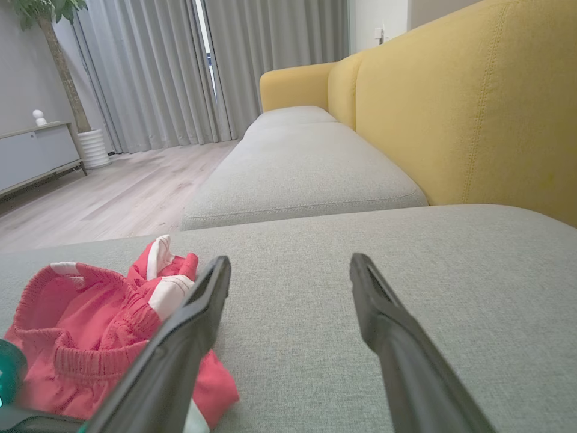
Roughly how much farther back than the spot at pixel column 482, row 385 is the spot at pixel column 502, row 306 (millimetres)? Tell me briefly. Around 60 millimetres, I think.
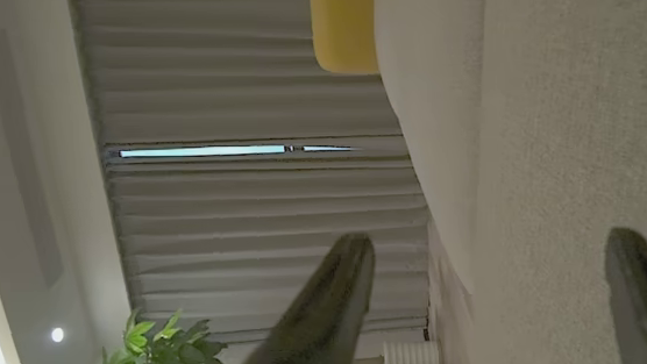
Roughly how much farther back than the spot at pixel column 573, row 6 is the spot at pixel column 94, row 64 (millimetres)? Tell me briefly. Around 3635 millimetres, I think.
